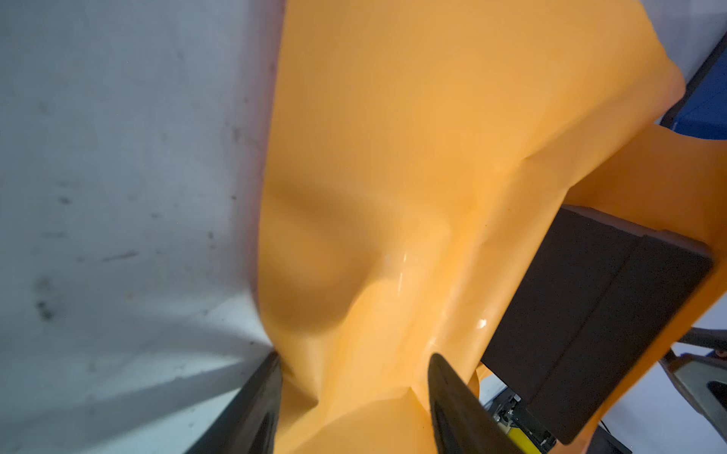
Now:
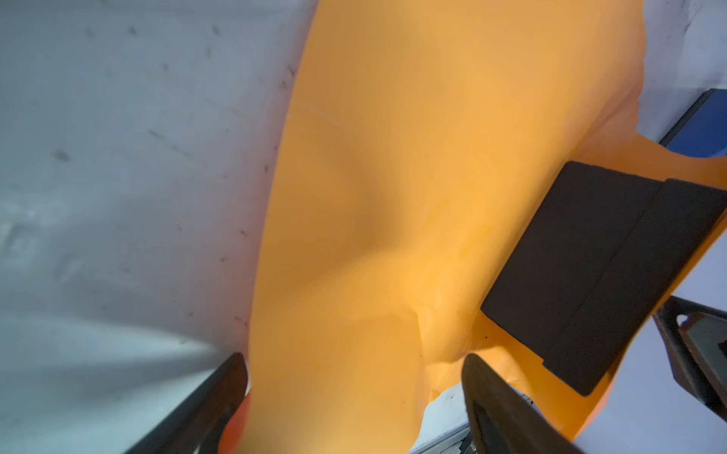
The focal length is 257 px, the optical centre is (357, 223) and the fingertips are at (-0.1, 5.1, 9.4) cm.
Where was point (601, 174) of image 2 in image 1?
[587, 225]
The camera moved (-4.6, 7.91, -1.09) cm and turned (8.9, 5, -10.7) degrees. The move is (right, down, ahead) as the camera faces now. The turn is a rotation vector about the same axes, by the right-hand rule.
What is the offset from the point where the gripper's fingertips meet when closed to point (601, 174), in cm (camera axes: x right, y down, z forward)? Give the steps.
Same point in image 1: (587, 225)
Lens distortion: small
Without the rotation = (587, 225) rotated by (-8.9, -5, 10.7) degrees = (547, 303)
Disparity in y = 303 - 174 = 129 px
Pixels from centre = 303 - 223 = 80 px
Depth = (focal length × move down - pixels from centre × move ahead) / disparity = (257 × 7.91 - 80 × (-1.09)) / 129 = (2032.87 - (-87.2)) / 129 = 2120.07 / 129 = 16.4 cm
Right of the camera ≈ 15.7 cm
Down from the camera ≈ -2.9 cm
From the fingertips = (right, down, depth) - fingertips = (15.7, -2.9, 16.4) - (-0.1, 5.1, 9.4) = (15.8, -8.0, 7.0) cm
Between the fingers? no
